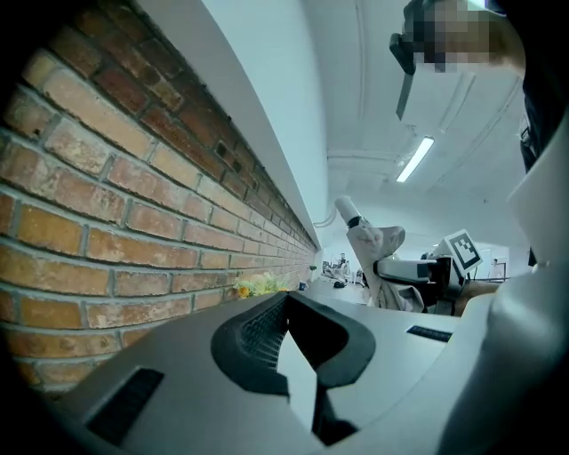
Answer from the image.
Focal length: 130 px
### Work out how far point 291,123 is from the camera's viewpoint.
I'd say 38.2 centimeters.

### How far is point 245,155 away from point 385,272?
Around 48.1 centimeters, point to point.

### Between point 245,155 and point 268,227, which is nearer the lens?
It's point 245,155.

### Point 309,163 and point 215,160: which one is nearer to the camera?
Point 215,160, by the look of it.

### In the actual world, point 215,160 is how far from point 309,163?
My estimate is 57.0 centimeters.

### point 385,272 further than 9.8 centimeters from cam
Yep

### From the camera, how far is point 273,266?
About 75.4 centimeters.

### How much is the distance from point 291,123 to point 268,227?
The distance is about 44.3 centimeters.

